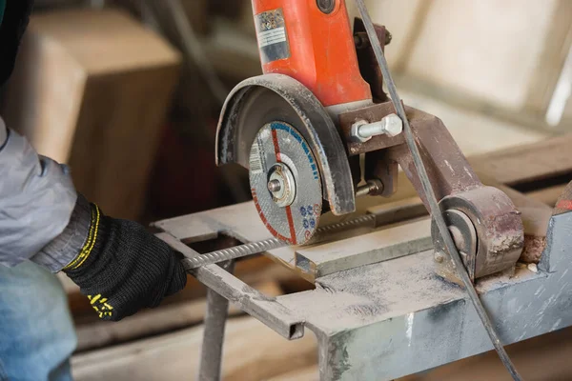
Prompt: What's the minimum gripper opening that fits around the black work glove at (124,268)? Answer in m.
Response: 0.12

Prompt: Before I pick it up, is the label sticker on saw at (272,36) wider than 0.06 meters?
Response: no

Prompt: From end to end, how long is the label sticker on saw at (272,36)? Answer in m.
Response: 0.06

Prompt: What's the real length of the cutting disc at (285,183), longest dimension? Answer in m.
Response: 0.15

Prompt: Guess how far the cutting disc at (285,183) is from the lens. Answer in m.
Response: 1.44

